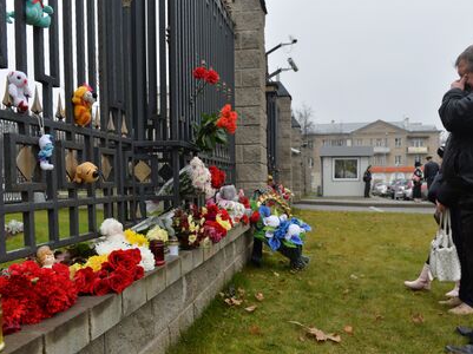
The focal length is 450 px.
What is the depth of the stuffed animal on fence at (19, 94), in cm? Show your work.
Edges: (21, 71), (18, 111)
Real span ≈ 18.9 cm
Span in the image = √((21 - 18)² + (111 - 71)²) = 40 px
Depth = focal length · real span / span in the image = 450 · 18.9 / 40 = 212.6 cm
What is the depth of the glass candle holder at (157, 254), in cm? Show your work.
Edges: (157, 239), (157, 266)
Real span ≈ 16.3 cm
Span in the image = 266 - 239 = 27 px
Depth = focal length · real span / span in the image = 450 · 16.3 / 27 = 271.7 cm
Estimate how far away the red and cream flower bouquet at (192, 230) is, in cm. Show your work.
Edges: (191, 205), (191, 249)
Real span ≈ 32.4 cm
Span in the image = 249 - 205 = 44 px
Depth = focal length · real span / span in the image = 450 · 32.4 / 44 = 331.4 cm
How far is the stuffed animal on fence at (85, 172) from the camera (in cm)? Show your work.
Edges: (74, 172), (99, 172)
Real span ≈ 13.8 cm
Span in the image = 99 - 74 = 25 px
Depth = focal length · real span / span in the image = 450 · 13.8 / 25 = 248.4 cm
